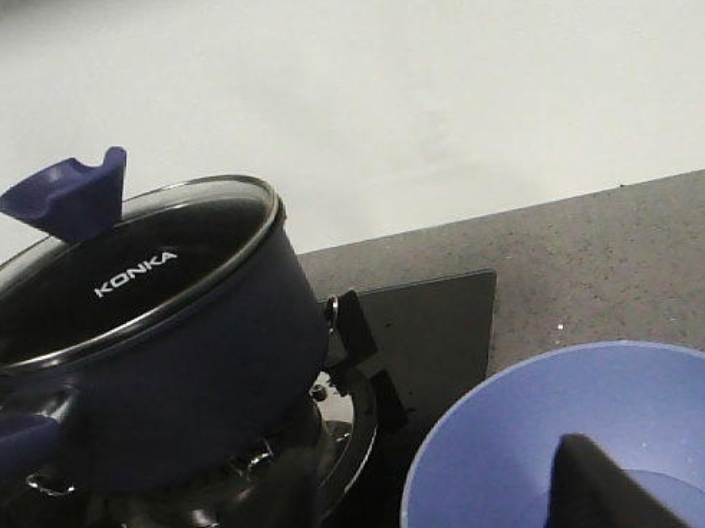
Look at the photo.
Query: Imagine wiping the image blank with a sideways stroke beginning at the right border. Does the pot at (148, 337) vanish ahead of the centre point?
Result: no
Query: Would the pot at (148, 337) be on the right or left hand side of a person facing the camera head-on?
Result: right
